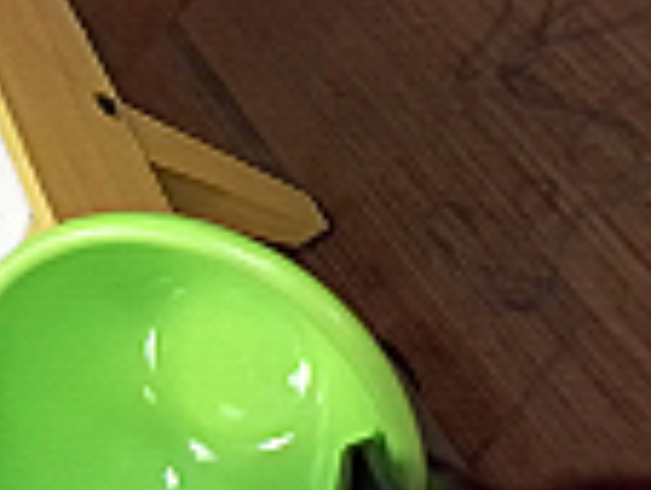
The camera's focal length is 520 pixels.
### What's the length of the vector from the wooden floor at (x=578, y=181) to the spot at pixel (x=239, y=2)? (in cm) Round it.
They're about 83 cm apart.

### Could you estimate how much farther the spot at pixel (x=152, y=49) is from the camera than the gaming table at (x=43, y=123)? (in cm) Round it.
The spot at pixel (x=152, y=49) sits 94 cm further back.

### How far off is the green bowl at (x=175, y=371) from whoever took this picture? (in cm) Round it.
Close to 20 cm.

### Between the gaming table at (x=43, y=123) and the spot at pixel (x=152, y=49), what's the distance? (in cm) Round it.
Close to 105 cm.

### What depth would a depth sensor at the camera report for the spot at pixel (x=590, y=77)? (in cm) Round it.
I'd estimate 93 cm.

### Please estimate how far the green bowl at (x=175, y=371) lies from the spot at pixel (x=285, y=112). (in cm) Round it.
They're about 99 cm apart.

